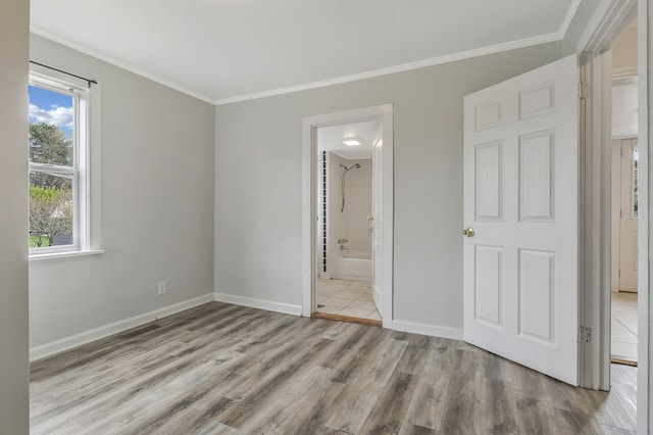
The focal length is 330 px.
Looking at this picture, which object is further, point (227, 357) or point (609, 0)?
point (227, 357)

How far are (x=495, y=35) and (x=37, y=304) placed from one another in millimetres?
3895

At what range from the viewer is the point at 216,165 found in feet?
12.9

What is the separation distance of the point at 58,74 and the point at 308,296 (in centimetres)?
280

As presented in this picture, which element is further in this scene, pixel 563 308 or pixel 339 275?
pixel 339 275

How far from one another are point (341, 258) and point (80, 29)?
4305 millimetres

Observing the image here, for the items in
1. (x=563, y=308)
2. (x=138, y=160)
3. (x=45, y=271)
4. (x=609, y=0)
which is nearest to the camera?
(x=609, y=0)

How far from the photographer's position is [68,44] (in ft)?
8.36

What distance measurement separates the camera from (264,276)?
3.66m

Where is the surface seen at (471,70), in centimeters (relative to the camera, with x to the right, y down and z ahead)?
(120, -121, 271)

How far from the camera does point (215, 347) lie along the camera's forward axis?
2.60 m

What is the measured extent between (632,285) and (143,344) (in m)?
5.95

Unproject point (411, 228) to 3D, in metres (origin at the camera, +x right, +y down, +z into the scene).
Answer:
(0.76, 0.10, 2.94)

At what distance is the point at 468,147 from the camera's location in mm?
2623

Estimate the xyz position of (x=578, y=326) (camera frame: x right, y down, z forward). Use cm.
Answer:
(153, 66, 200)

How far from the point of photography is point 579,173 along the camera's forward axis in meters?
1.99

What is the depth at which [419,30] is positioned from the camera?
2.38m

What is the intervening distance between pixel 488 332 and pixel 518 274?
53 centimetres

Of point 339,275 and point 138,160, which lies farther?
point 339,275

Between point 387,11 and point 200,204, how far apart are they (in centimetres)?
271

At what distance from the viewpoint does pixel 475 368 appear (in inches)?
89.1

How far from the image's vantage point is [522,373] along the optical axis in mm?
2186

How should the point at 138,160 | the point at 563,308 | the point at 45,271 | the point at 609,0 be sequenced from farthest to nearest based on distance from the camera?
1. the point at 138,160
2. the point at 45,271
3. the point at 563,308
4. the point at 609,0
